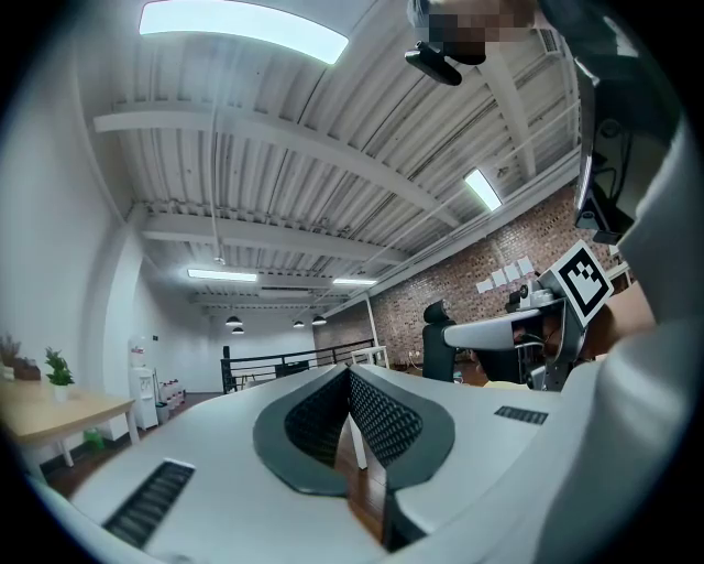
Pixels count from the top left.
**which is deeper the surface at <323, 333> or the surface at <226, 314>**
the surface at <323, 333>

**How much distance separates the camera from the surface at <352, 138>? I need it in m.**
about 1.51 meters

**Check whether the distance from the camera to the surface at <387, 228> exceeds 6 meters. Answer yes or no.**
no

